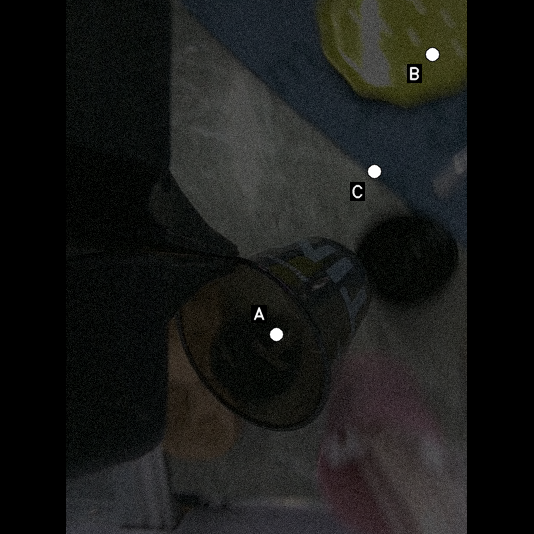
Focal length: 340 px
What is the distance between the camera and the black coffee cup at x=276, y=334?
20.4 centimeters.
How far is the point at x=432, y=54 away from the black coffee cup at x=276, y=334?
35.2 centimeters.
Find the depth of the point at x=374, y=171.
38.6 centimeters.
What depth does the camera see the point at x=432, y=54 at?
35.8 centimeters.
